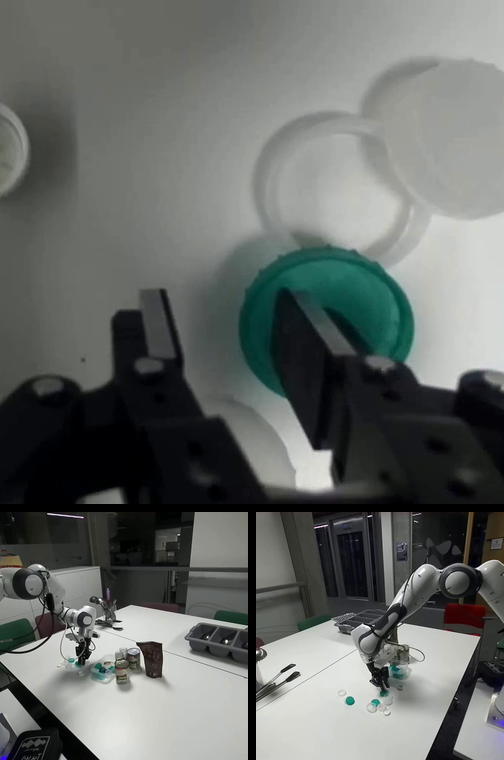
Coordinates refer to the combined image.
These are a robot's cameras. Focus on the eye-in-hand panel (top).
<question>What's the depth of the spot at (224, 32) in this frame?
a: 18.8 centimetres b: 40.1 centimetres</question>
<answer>a</answer>
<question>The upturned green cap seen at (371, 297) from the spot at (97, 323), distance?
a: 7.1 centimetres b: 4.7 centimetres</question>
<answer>a</answer>
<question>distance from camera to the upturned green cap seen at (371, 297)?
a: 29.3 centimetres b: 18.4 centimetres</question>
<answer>b</answer>
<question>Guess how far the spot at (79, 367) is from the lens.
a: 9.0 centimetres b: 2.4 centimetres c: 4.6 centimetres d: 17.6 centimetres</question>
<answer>d</answer>
